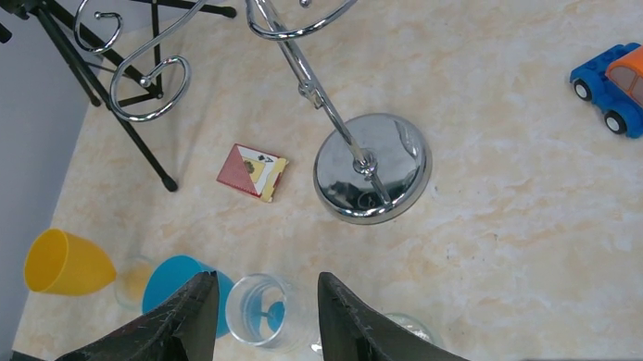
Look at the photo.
Question: Suppose the blue cup gets flicked horizontally so it leaves the picture as soon as possible. Does it go right or left?
Answer: left

Question: Which way should the blue cup slide to get closer to the centre of the photo, right or left?
Answer: right

Question: If each half of the frame held a separate inventory, which half's inventory, left or right, would be missing the toy car?
Answer: left

Question: From the camera's view, which way should the gripper move to reach the toy car: right or left?
Answer: right

